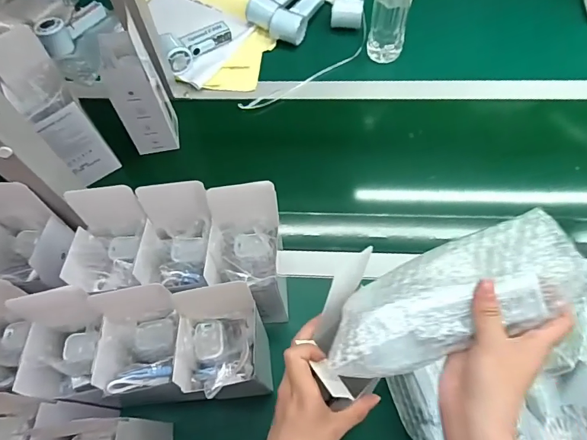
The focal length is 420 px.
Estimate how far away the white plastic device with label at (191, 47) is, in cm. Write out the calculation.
Edges: (165, 55), (231, 31)
Actual size ≈ 13.4 cm
Apparent size = √((231 − 165)² + (55 − 31)²) = 70 px
Distance = focal length × actual size ÷ apparent size = 420 × 13.4 ÷ 70 = 80.4 cm
